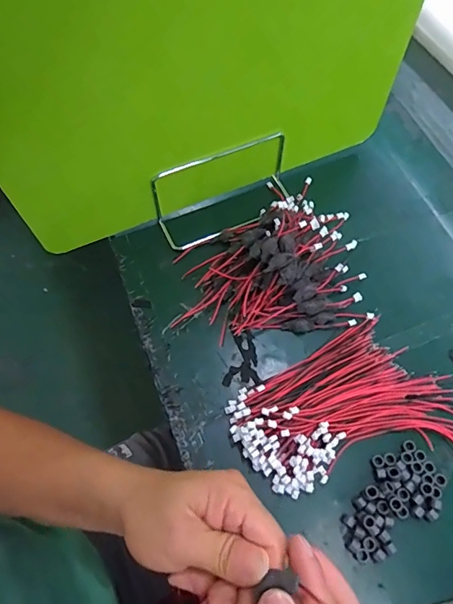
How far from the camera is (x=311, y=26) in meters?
0.358

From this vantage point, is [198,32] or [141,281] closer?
[198,32]

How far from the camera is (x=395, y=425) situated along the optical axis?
1.375ft

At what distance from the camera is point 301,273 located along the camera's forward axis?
0.450m

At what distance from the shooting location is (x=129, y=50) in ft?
1.057

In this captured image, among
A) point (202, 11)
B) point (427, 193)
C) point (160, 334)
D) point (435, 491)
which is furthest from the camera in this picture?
point (427, 193)

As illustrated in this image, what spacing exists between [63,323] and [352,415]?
986 millimetres

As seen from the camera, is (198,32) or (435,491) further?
(435,491)

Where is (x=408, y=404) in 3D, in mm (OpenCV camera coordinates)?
(164, 92, 425)

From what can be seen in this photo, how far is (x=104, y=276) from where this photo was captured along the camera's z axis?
49.38 inches

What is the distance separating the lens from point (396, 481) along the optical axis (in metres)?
0.395

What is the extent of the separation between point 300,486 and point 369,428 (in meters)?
0.082

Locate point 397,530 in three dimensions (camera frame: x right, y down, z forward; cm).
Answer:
(13.8, 18.5, 38.6)

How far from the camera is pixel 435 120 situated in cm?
56.8

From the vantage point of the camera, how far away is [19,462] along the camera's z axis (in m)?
0.315

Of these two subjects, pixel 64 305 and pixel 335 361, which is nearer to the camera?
pixel 335 361

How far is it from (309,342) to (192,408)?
0.130 metres

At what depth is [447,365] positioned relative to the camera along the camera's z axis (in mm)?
444

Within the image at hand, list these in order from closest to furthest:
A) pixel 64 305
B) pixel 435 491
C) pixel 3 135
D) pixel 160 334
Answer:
pixel 3 135
pixel 435 491
pixel 160 334
pixel 64 305

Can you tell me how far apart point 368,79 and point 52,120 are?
29.8cm

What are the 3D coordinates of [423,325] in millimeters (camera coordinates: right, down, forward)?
(194, 22, 462)

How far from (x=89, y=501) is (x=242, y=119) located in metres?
0.339

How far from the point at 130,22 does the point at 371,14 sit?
203mm
